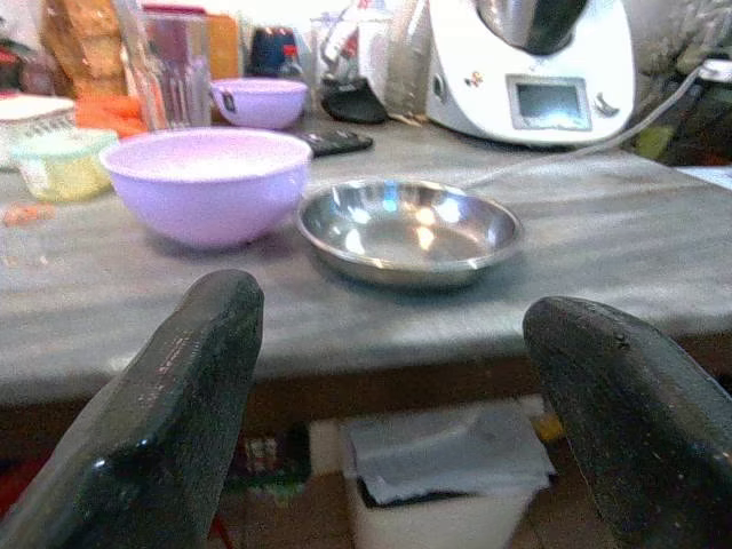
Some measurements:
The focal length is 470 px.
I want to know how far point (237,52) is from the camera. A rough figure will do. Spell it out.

Seventy-three centimetres

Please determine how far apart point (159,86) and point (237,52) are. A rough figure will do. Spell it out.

Thirty centimetres

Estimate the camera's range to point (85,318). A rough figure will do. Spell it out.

Twenty-six centimetres

